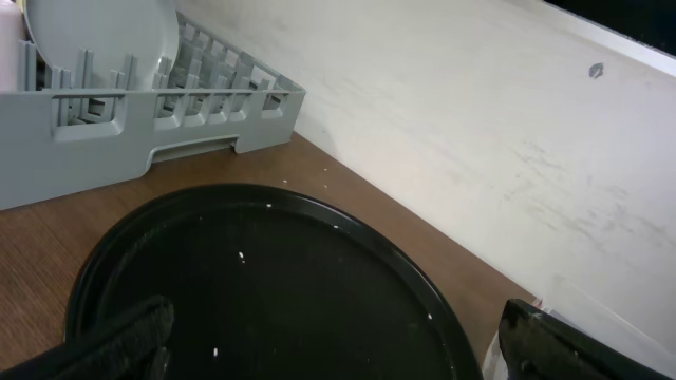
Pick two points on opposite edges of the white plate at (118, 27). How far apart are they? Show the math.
True size ≈ 17.5 cm
Edges: (36, 44), (177, 44)
Size in pixels = 177 - 36 = 141 px
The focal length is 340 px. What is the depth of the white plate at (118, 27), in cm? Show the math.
Depth = focal length · true size / size in pixels = 340 · 17.5 / 141 = 42.2 cm
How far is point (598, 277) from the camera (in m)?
0.542
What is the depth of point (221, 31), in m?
0.766
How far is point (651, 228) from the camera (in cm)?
49.7
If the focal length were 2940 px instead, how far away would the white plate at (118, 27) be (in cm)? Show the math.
Depth = focal length · true size / size in pixels = 2940 · 17.5 / 141 = 364.9 cm
